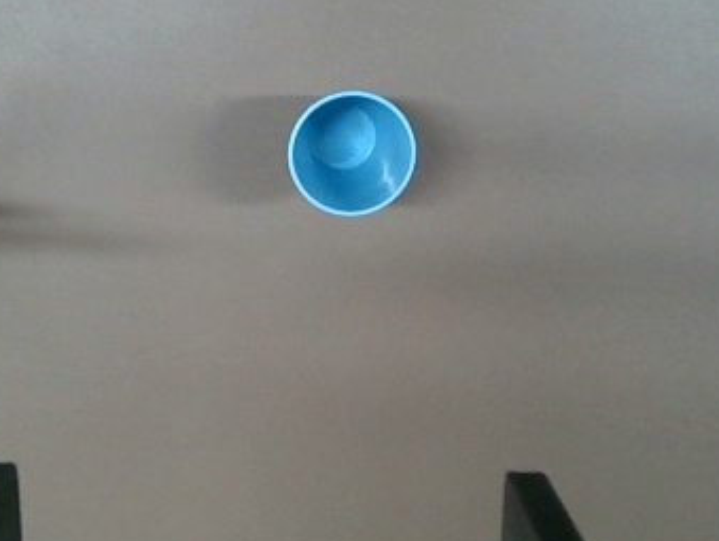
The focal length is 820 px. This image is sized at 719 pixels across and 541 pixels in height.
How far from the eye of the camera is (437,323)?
65.6 cm

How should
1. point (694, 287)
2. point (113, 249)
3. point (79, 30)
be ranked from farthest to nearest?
point (694, 287), point (113, 249), point (79, 30)

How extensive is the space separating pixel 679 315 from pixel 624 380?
6.8cm

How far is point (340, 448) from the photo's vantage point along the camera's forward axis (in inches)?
26.68

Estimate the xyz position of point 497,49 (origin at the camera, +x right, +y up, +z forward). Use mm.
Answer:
(101, 164, 604)

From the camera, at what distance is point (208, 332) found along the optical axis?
0.64 m

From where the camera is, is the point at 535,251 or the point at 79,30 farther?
the point at 535,251

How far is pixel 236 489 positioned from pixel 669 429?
1.168 ft

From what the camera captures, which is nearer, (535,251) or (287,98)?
(287,98)

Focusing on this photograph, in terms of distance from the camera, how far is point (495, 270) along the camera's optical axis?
0.65 metres

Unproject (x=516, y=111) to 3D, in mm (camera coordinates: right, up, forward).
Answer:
(117, 120, 617)

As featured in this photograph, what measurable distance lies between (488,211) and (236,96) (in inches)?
8.28

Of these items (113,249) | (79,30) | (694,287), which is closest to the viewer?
(79,30)

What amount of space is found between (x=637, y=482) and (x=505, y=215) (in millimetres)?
255

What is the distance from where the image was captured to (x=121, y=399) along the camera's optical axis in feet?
2.14

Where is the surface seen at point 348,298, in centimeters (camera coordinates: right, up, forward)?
(-0.9, -2.1, 64.5)

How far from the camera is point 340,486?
68.6cm

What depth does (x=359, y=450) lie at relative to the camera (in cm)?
67.9

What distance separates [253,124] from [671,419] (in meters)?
0.41

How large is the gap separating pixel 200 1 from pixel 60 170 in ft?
0.54

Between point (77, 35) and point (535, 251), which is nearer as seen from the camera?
point (77, 35)

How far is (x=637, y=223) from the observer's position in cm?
64.7

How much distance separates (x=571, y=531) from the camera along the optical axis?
13.1cm
